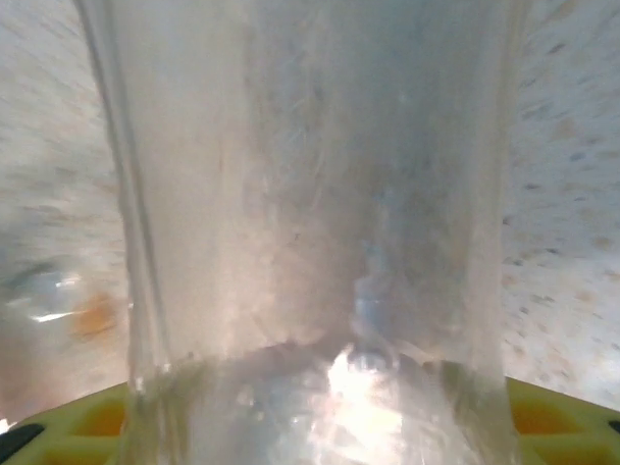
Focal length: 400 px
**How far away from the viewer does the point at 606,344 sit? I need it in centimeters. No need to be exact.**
About 12 cm.

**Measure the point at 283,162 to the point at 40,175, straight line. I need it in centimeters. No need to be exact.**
About 10 cm.

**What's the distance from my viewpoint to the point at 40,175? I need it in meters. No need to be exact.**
About 0.15 m.

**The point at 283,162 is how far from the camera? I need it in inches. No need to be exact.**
About 5 in.

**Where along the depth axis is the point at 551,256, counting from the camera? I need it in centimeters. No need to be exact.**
About 12 cm.

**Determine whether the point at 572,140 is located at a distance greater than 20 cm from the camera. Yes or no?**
No.

